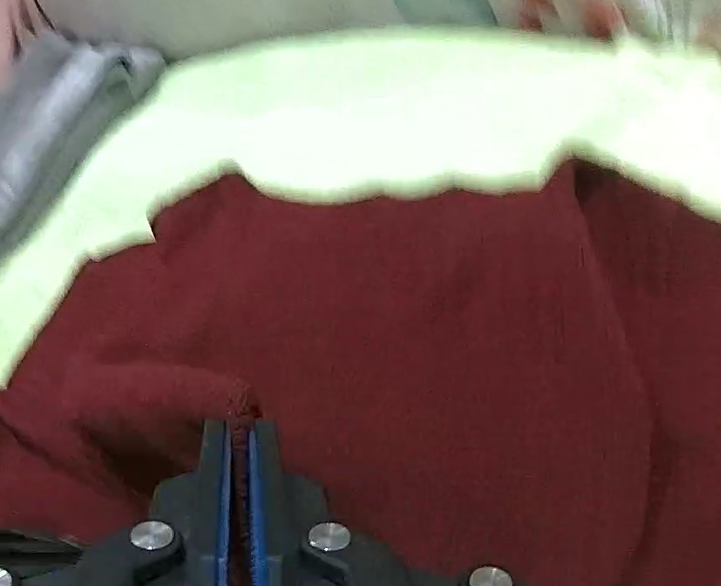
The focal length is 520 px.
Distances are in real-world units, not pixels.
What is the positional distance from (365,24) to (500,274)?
305 millimetres

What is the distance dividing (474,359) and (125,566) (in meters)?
0.173

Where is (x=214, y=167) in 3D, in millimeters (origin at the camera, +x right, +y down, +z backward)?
(-112, -99, -390)

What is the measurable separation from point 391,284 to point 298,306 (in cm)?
4.8

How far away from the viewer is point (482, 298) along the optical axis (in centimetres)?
22.6

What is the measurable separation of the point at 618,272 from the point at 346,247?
0.137 meters

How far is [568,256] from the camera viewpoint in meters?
0.218

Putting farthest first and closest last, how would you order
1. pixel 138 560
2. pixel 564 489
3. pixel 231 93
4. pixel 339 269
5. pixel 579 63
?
pixel 231 93 > pixel 579 63 > pixel 339 269 > pixel 564 489 > pixel 138 560

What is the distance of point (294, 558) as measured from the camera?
71 millimetres

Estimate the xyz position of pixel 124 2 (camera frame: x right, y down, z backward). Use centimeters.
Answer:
(-25.7, -34.7, -49.8)

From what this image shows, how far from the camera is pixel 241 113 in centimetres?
42.4

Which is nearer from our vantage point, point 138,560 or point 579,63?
point 138,560

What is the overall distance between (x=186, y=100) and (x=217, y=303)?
0.298 m

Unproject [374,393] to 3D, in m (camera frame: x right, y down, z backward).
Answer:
(0.007, 0.043, -0.221)

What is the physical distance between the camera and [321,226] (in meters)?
0.284

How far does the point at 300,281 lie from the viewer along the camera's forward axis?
268mm

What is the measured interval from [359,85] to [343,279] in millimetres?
198

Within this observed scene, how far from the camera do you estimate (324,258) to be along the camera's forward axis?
0.893ft

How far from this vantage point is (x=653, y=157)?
259mm

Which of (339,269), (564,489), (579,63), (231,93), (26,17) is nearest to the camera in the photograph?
(564,489)

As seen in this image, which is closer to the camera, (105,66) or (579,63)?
(579,63)

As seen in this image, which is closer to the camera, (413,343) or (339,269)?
(413,343)

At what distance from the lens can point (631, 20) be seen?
31.2cm
